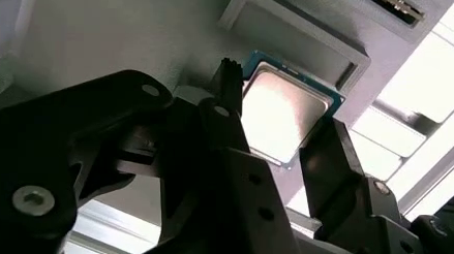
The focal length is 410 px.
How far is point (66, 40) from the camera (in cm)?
16.8
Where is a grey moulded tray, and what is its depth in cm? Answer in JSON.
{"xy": [277, 29], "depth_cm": 15.3}
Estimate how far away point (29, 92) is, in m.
0.181
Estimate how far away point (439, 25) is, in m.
0.167
